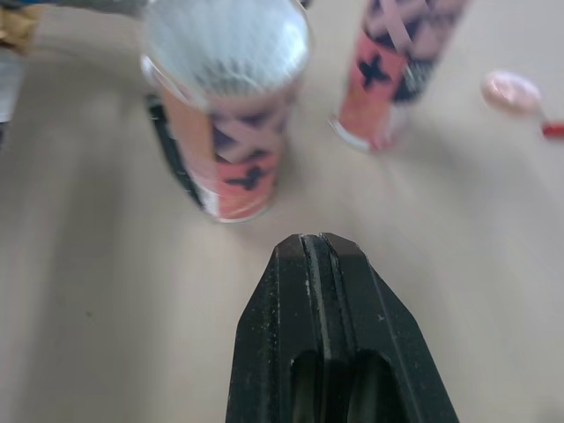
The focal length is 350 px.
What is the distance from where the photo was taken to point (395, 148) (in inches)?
12.68

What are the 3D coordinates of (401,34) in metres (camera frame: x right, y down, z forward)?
(0.080, -0.121, 0.231)

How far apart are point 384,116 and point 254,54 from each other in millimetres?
147

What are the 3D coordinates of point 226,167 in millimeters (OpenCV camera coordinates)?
(-30, -24, 185)

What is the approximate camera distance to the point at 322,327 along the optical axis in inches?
2.37

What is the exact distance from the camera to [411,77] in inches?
9.90

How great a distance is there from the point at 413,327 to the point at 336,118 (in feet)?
0.966

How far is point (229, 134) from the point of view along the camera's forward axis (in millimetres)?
159

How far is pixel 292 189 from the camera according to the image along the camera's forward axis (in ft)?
0.932

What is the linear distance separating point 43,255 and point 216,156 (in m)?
0.151

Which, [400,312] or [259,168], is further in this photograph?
[259,168]

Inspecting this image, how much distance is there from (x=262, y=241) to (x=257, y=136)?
10.8 centimetres

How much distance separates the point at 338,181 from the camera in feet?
0.965

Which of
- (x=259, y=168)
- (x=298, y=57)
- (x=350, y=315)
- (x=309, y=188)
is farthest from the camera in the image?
(x=309, y=188)

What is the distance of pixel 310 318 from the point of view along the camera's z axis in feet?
0.199

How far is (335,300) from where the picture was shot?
0.212 feet

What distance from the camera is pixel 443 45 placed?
237 mm

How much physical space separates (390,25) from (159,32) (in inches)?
6.26

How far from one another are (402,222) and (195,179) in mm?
167

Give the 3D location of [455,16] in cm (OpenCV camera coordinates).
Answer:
(11.0, -12.6, 21.8)

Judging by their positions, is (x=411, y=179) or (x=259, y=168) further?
(x=411, y=179)

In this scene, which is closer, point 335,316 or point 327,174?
point 335,316

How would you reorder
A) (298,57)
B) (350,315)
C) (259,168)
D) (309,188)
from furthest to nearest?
1. (309,188)
2. (259,168)
3. (298,57)
4. (350,315)
